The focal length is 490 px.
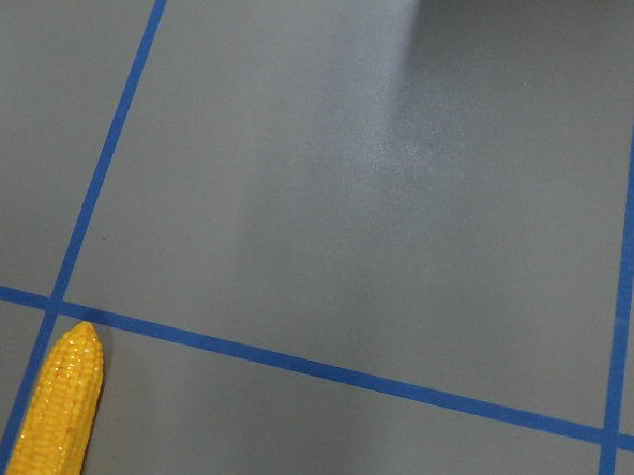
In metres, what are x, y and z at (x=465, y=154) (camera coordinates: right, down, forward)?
(0.113, -0.063, 0.378)

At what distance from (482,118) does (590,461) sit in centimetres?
25.3

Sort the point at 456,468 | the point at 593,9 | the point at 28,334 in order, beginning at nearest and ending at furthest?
the point at 456,468 < the point at 28,334 < the point at 593,9

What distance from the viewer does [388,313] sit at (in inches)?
14.06

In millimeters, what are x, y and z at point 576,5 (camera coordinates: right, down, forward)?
(211, -188, 400)

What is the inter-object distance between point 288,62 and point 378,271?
185 mm

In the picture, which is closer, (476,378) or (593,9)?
(476,378)

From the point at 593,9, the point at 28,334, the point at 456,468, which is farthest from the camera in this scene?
the point at 593,9

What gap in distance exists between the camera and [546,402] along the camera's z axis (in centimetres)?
34.1

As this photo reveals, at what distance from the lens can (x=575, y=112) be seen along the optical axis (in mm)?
381

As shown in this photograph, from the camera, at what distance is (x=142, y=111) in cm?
39.7

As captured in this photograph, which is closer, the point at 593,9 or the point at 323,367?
the point at 323,367

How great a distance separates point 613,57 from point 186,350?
398mm

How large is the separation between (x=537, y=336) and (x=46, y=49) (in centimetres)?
45.2

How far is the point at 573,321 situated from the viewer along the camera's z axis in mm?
351

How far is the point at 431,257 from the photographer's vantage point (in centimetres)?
36.4

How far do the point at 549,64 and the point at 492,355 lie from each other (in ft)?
0.760

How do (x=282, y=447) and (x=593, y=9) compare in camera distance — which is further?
(x=593, y=9)

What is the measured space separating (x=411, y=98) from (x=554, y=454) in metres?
0.274

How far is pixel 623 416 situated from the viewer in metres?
0.338

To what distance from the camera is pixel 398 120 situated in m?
0.386

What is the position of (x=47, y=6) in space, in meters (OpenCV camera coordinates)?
(-0.234, -0.201, 0.421)

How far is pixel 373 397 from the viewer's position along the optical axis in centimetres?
34.7
